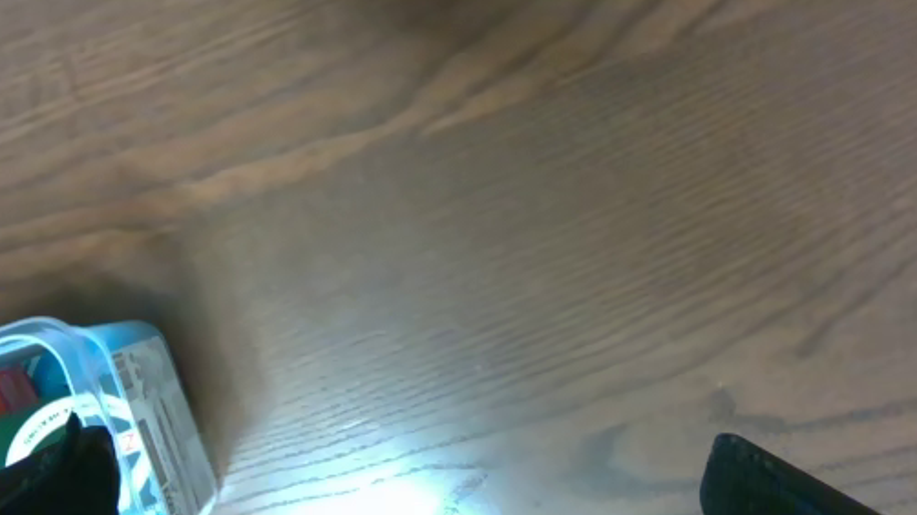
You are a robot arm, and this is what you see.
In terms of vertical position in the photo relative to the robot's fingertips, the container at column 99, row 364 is further up.
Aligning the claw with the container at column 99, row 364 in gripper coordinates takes 133 mm left and 73 mm down.
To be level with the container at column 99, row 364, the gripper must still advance 138 mm.
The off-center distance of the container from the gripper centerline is 133 mm left.
